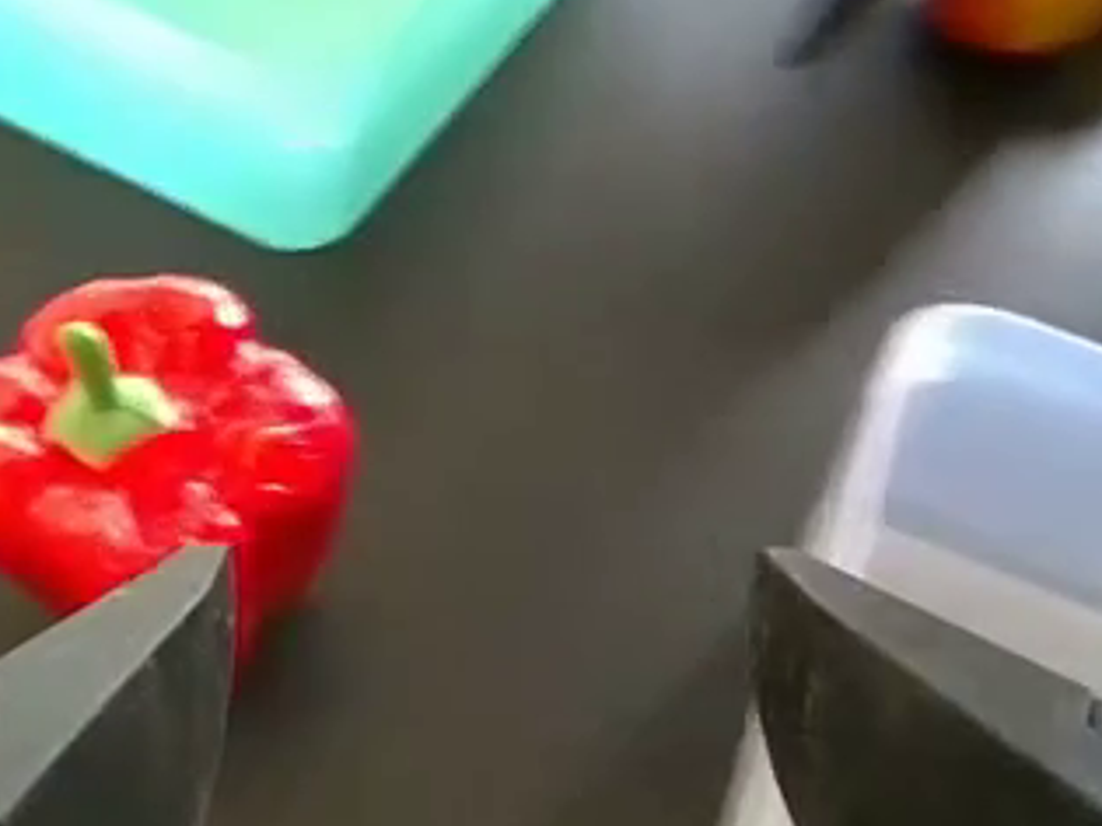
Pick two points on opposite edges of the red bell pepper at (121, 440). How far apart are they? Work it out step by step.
Real size: about 7.0 cm
Edges: (17, 343), (294, 601)
Apparent size = sqrt((294 - 17)^2 + (601 - 343)^2) = 379 px
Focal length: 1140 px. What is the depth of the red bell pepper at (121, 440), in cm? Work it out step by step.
Distance = focal length * real size / apparent size = 1140 * 7.0 / 379 = 21.1 cm
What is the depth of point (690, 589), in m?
0.26
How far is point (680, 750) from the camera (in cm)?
23.8
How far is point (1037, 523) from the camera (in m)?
0.26
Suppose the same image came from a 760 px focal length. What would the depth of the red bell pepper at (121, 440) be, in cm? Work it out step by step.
Distance = focal length * real size / apparent size = 760 * 7.0 / 379 = 14.0 cm
